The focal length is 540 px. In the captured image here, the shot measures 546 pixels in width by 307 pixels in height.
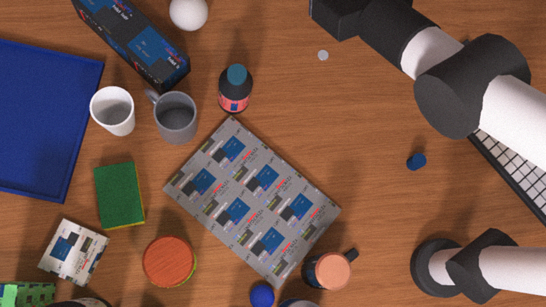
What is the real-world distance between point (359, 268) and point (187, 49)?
48.2 centimetres

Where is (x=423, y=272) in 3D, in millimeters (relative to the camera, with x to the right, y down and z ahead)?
(245, 193, 871)

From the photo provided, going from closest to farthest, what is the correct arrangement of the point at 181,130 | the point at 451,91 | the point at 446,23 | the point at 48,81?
the point at 451,91, the point at 181,130, the point at 48,81, the point at 446,23

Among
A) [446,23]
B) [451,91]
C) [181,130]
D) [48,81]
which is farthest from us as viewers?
[446,23]

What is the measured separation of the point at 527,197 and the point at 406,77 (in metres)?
0.300

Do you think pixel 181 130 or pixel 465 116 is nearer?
pixel 465 116

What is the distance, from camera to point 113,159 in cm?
89.0

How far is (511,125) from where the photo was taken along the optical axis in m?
0.469

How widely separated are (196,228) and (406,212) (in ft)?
1.182

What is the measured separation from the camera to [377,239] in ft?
2.987

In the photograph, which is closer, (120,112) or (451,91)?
(451,91)

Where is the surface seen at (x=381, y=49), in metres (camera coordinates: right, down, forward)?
(0.117, -0.112, 0.576)

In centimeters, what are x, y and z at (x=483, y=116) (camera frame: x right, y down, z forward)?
(19.2, -3.4, 48.8)

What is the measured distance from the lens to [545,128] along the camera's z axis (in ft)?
1.475

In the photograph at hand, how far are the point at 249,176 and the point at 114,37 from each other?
31.5 centimetres

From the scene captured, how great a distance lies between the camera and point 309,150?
932 millimetres

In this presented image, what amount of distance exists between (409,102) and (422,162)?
0.123 meters

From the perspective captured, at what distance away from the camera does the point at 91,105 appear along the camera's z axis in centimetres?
81.5

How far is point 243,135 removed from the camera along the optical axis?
0.909 m

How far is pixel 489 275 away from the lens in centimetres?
69.2

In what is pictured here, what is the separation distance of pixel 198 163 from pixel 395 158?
343 mm

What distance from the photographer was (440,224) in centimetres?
92.9
